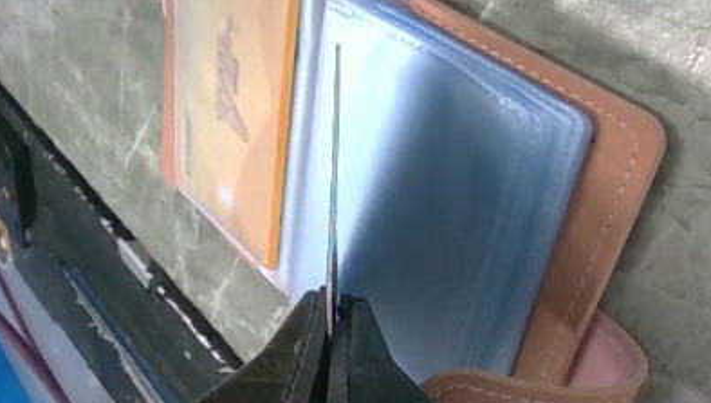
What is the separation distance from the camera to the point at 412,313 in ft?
0.593

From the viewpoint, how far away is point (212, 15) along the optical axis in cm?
20.9

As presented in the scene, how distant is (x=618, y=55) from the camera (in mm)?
131

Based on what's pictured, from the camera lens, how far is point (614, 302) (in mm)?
147

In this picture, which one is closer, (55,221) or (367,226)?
(367,226)

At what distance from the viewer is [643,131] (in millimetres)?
129

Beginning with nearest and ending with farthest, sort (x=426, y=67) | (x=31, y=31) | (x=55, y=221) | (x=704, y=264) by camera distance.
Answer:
(x=704, y=264)
(x=426, y=67)
(x=31, y=31)
(x=55, y=221)

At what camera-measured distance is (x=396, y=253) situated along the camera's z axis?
0.179 metres

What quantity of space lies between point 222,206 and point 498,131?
0.115 m

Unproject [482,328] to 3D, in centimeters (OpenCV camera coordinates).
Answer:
(2.7, 2.6, 16.3)

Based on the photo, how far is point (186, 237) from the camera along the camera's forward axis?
29.2cm

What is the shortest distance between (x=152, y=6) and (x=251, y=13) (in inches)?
3.15

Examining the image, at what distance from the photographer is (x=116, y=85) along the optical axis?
304mm

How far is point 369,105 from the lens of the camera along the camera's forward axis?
0.561 feet

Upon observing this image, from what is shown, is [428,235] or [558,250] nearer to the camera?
[558,250]

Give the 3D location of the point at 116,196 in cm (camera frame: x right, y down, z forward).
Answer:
(-10.2, -0.2, 33.7)

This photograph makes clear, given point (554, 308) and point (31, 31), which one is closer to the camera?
point (554, 308)

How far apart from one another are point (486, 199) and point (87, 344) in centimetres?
33.1

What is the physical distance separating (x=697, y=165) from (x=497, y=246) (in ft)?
0.137

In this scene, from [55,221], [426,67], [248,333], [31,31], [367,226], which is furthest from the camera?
[55,221]

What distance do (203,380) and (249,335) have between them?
0.059 metres

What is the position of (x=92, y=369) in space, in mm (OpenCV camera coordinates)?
(-145, 93, 432)
